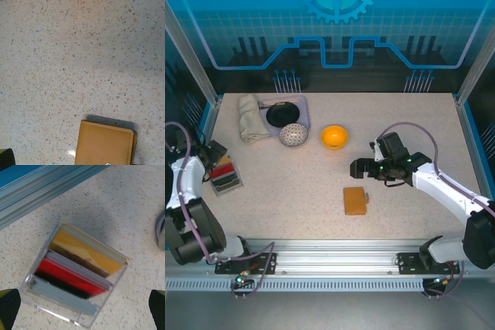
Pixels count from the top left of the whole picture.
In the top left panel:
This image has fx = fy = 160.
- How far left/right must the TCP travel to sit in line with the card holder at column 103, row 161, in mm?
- right by 16mm
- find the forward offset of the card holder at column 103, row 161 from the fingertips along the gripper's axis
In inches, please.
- ~3.1in
